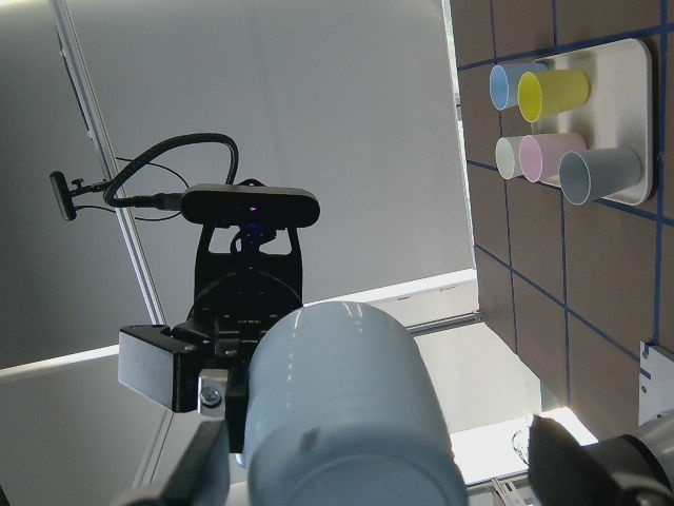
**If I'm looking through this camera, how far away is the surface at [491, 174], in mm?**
1180 millimeters.

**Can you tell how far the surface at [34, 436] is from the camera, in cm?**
260.2 centimeters.

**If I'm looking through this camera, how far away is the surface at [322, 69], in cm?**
216.3 centimeters.

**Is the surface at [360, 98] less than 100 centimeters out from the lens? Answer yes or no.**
No.

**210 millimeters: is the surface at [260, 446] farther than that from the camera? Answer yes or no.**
No.

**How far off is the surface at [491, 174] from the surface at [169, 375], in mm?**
1090 millimeters.

